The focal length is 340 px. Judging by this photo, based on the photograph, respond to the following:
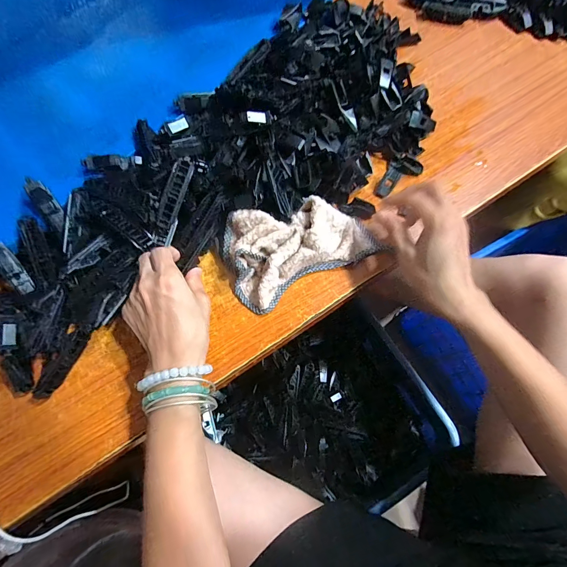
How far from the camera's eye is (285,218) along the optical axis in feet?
1.172

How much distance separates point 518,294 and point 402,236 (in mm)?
170

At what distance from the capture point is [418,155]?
0.428 m

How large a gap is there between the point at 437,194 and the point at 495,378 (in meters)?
0.181

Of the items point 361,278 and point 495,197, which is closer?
point 361,278

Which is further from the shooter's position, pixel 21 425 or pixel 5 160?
pixel 5 160

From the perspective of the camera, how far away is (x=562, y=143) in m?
0.431

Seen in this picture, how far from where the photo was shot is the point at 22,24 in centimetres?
47.5

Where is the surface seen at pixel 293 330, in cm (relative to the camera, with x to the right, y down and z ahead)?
(1.1, 5.0, 35.2)

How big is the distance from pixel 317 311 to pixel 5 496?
329 mm

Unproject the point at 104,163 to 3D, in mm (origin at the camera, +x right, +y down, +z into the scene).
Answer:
(-188, -126, 356)

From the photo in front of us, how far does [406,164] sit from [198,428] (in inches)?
14.69

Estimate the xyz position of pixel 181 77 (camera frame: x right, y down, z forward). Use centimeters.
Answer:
(-13.3, -26.8, 43.7)

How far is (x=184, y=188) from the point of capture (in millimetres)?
359

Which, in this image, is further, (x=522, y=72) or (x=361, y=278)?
(x=522, y=72)

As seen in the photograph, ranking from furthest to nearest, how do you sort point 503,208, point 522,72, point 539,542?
point 503,208 → point 522,72 → point 539,542

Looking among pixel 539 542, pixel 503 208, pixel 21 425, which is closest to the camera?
pixel 21 425

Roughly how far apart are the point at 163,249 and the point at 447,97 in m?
0.430

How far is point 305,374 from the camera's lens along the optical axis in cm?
65.1

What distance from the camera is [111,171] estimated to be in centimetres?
36.1

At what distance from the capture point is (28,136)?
0.412m

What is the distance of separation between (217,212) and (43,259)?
0.183m

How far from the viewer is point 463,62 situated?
484 mm
